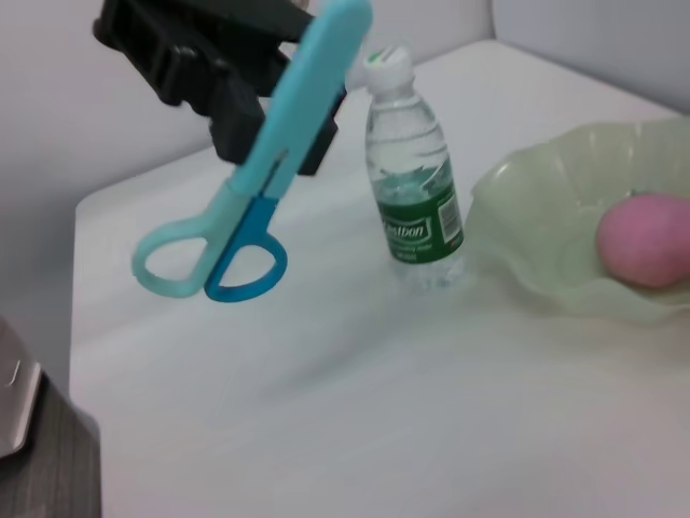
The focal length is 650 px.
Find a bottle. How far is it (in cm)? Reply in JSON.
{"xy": [408, 161], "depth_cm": 44.7}
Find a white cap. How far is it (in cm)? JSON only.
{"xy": [389, 70], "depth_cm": 41.7}
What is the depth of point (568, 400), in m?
0.393
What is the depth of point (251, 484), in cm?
40.3
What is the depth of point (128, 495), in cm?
42.0
